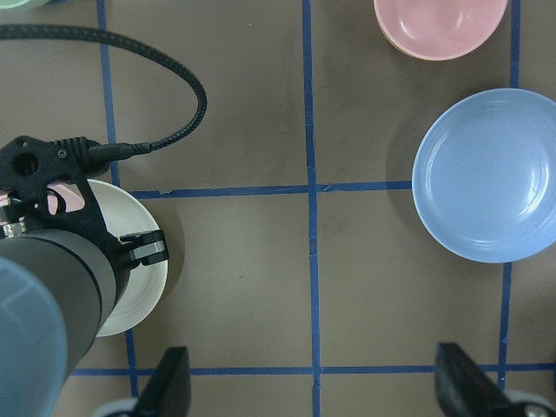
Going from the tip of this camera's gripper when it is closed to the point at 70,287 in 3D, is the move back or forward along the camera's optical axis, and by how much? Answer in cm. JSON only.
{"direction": "forward", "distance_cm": 2.2}

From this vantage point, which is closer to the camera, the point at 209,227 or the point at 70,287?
the point at 70,287

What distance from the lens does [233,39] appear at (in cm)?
47.5

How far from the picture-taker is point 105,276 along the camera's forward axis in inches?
9.56

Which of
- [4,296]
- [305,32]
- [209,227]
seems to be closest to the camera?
[4,296]

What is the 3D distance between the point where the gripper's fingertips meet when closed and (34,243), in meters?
0.140

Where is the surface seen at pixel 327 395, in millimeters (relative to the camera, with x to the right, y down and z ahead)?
(62, 246, 532)

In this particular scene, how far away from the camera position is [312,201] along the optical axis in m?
0.497

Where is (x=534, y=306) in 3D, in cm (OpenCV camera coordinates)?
(31.7, 12.2, 50.1)

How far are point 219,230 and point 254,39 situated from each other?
233 millimetres

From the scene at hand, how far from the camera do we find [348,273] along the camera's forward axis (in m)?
0.507

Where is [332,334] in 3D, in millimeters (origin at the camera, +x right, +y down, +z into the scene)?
(67, 163, 520)

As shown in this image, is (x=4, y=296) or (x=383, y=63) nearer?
(x=4, y=296)

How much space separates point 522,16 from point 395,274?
1.091ft

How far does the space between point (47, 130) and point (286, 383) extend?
1.455ft

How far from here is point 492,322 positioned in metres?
0.507

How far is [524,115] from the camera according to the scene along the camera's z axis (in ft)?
1.503

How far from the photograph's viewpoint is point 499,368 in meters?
0.515

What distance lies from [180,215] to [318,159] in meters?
0.186

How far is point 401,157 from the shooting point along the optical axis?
485 mm

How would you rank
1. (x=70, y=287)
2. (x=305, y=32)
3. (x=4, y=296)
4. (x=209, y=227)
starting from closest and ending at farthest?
(x=4, y=296) < (x=70, y=287) < (x=305, y=32) < (x=209, y=227)

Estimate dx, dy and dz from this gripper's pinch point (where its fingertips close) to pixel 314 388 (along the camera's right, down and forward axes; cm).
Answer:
(3.3, 18.0, 37.1)

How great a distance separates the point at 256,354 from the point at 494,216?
0.342 m

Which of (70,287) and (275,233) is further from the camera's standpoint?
(275,233)

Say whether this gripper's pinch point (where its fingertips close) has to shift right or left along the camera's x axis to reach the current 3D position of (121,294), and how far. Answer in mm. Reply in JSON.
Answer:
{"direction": "left", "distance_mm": 123}

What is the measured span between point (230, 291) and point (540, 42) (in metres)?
0.471

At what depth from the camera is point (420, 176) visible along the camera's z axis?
47.1 cm
